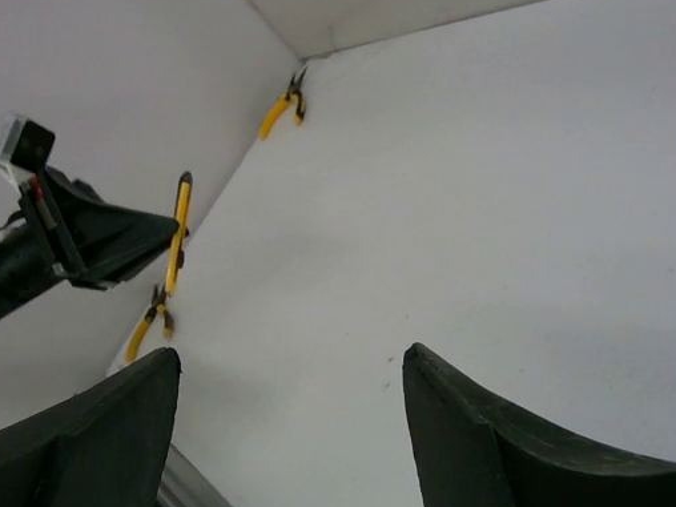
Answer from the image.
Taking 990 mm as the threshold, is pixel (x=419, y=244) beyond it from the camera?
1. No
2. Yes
1

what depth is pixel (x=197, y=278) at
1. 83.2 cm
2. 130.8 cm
1

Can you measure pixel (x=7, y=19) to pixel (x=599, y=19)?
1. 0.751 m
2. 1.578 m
1

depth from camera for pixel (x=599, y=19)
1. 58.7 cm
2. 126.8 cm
1

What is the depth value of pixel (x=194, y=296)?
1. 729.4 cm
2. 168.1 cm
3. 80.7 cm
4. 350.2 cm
3

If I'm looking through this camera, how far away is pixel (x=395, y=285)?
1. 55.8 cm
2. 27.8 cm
1

